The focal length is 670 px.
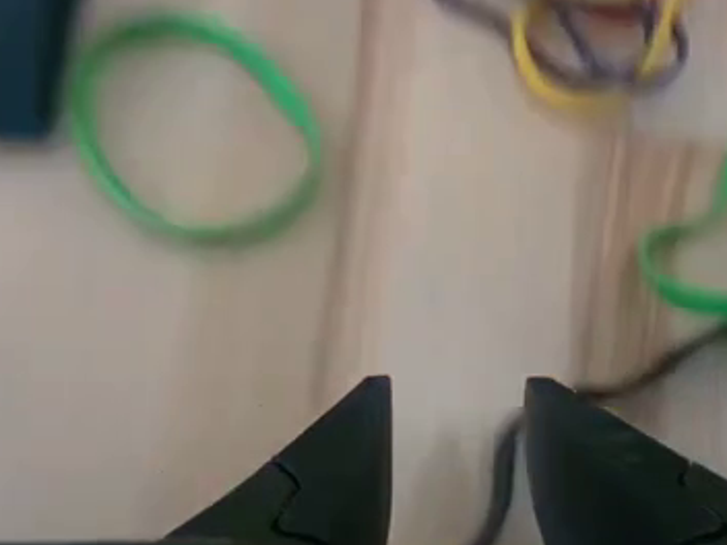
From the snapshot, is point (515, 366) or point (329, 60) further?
point (329, 60)

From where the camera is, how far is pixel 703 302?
14.4 centimetres

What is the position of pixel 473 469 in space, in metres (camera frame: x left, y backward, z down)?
(-0.022, -0.132, 0.039)

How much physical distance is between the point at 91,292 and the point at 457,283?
76mm

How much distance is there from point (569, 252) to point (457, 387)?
0.040 metres

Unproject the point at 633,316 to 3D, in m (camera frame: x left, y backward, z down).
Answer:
(-0.059, -0.143, 0.010)

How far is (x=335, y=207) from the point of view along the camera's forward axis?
0.484 feet

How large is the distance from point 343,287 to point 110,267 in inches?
1.90

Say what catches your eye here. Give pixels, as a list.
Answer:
- green band [193,129]

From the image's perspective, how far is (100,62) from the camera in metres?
0.155

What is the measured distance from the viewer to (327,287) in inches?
5.58

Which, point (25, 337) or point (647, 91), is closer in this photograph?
point (25, 337)

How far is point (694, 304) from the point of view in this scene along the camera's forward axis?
14.4 centimetres

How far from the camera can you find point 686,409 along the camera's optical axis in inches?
5.41

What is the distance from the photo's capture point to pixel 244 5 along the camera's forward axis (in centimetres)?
16.2

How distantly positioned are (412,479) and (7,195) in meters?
0.103

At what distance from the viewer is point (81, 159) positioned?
0.148 meters
